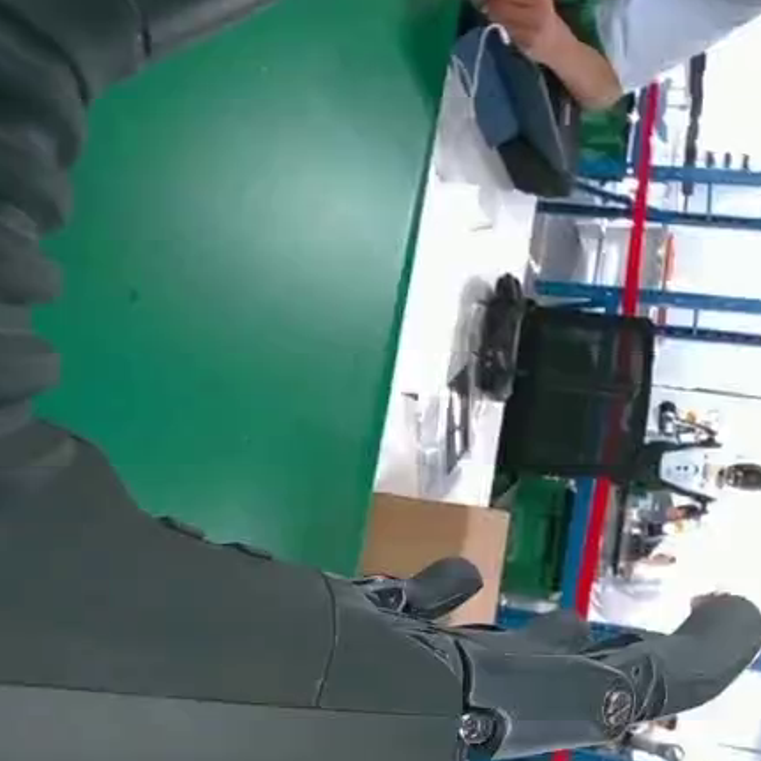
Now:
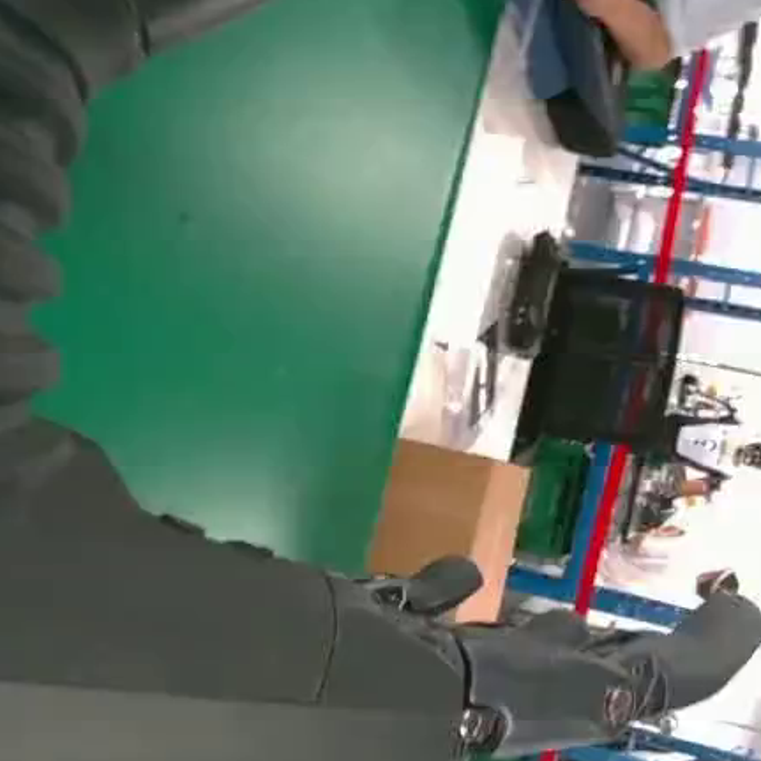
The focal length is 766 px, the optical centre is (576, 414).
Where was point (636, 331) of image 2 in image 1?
[608, 363]
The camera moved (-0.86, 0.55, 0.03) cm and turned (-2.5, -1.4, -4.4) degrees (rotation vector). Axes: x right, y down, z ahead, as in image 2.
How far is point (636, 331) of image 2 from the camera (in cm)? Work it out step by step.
Same point in image 1: (608, 363)
Lens distortion: small
Corrected for the turn = (608, 363) rotated by (2.5, 1.4, 4.4) degrees = (632, 333)
Disparity in x = 632 − 636 = -4 px, too small to triangulate
Depth by eye ≈ 203.7 cm
